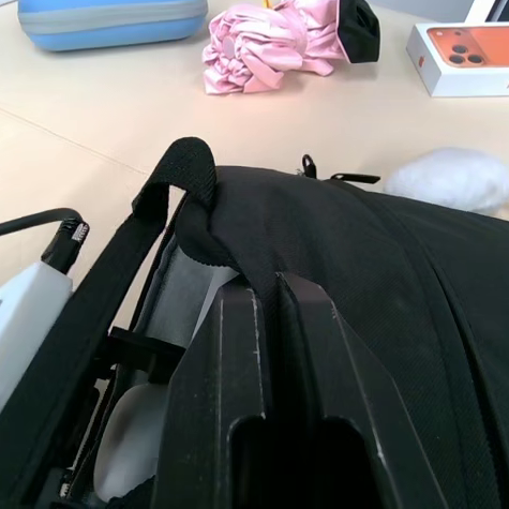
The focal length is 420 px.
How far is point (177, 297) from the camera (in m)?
0.168
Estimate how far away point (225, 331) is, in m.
0.070
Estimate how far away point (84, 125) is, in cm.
37.5
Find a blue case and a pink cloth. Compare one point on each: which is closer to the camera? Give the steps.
Blue case: at (110, 19), depth ≈ 42.6 cm
Pink cloth: at (270, 43), depth ≈ 38.5 cm
Comparison: 38.5 < 42.6
Closer: pink cloth
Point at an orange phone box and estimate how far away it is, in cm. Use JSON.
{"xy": [495, 58], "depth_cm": 40.4}
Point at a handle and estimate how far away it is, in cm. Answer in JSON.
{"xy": [190, 171], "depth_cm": 13.1}
